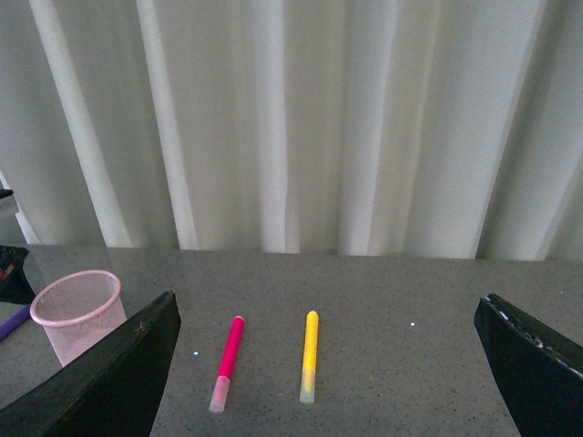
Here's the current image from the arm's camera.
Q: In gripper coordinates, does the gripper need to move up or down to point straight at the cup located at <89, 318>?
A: down
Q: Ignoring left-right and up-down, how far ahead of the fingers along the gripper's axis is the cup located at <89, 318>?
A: 181 mm
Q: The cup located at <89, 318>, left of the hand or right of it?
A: left
